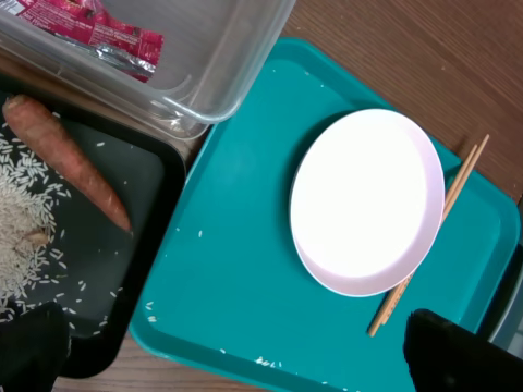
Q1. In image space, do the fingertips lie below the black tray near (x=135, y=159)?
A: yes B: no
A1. A

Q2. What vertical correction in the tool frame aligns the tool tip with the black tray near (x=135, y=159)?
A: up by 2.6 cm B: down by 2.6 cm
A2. B

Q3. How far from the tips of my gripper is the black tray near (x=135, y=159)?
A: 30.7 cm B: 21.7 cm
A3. B

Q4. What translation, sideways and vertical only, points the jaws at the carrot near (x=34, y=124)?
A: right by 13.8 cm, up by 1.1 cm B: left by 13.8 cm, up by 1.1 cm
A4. B

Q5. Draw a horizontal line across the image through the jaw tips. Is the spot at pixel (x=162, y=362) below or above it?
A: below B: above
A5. A

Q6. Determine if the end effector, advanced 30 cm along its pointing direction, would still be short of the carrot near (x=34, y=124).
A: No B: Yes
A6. A

